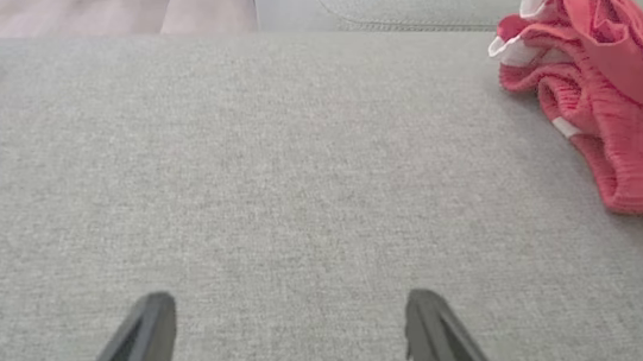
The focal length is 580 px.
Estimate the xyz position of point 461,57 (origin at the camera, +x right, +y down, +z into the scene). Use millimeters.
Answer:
(87, -75, 381)

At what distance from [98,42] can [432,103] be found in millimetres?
225

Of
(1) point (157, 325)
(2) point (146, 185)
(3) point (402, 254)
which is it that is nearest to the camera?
(1) point (157, 325)

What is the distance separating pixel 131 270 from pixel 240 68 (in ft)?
0.600

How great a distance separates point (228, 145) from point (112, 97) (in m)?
0.083

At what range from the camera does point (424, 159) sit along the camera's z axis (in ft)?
0.854

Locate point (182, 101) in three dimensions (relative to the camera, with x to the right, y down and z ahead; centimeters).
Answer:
(-7.2, -4.0, 30.4)

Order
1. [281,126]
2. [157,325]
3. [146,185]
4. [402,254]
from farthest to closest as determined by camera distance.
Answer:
1. [281,126]
2. [146,185]
3. [402,254]
4. [157,325]

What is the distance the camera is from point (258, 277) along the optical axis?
19.4 cm

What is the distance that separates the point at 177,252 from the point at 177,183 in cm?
4.3

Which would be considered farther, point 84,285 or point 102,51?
point 102,51

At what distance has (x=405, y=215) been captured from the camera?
0.744ft

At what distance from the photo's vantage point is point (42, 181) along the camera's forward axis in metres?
0.235

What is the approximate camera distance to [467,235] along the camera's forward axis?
8.62 inches

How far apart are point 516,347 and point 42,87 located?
274mm

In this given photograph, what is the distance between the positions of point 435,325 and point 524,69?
24.8 centimetres

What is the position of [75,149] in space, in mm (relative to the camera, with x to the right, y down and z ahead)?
(-110, -14, 258)

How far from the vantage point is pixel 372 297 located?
19.0 centimetres

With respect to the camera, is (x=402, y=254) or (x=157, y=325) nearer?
(x=157, y=325)

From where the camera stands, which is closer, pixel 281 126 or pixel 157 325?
pixel 157 325

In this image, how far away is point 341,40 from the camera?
1.359 feet

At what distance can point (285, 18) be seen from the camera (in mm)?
835

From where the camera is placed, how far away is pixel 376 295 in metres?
0.190
